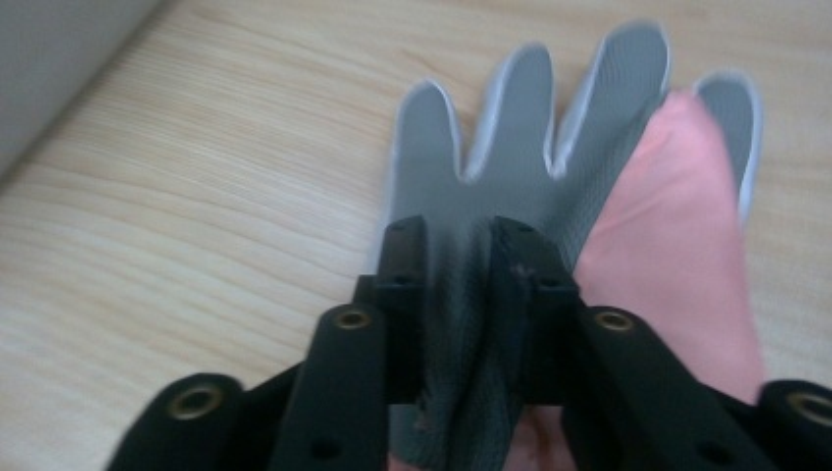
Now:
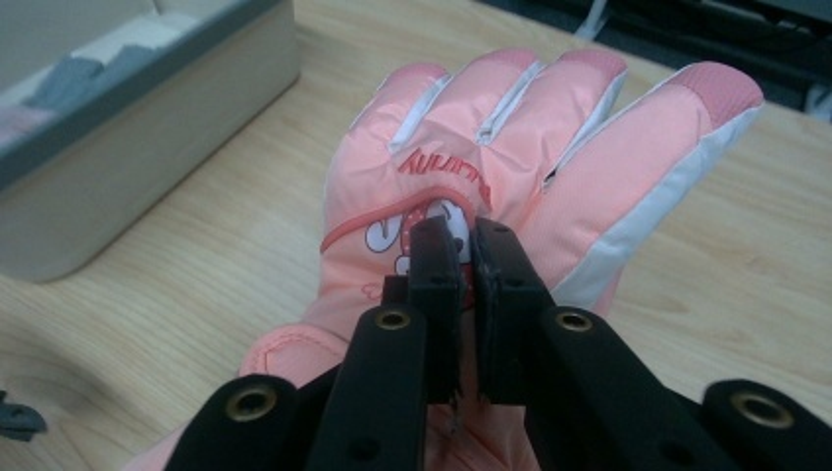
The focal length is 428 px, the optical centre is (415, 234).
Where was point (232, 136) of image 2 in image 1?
[125, 49]
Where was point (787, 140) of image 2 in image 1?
out of view
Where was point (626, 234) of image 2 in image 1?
moved
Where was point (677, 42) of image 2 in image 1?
out of view
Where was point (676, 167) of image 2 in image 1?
moved
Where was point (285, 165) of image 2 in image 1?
[207, 73]
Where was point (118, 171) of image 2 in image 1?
out of view
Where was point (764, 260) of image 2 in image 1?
out of view
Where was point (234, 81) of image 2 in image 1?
out of view
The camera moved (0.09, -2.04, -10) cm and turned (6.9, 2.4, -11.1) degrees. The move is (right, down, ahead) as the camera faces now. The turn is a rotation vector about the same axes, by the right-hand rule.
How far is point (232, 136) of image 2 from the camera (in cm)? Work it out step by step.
Same point in image 1: (125, 49)
Lens distortion: small
Without the rotation = (125, 49) rotated by (-6.9, -2.4, 11.1) degrees = (150, 51)
Disparity in y = 51 − 136 = -85 px
Pixels from centre = 51 − 234 = -183 px
Depth = (focal length × move down − pixels from centre × move ahead) / disparity = (428 × (-2.04) − (-183) × (-10)) / (-85) = (-873.12 − 1830) / (-85) = -2703.12 / (-85) = 31.8 cm
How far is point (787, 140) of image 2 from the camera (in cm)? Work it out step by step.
Same point in image 1: out of view, so can't triangulate
Depth by eye ≈ 35.1 cm
